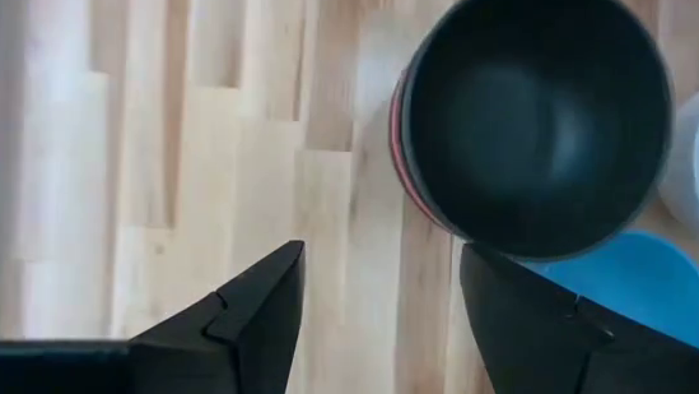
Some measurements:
Question: Locate a black bowl and estimate the distance from the camera (centimetres).
Answer: column 535, row 98, 28 centimeters

Question: How far back from the lens is the surface at column 321, row 200 (centimetres)? Reply in plain English.
Answer: Looking through the camera, the surface at column 321, row 200 is about 34 centimeters away.

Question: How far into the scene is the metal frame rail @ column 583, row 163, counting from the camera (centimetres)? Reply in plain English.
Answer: There isn't a metal frame rail in this view.

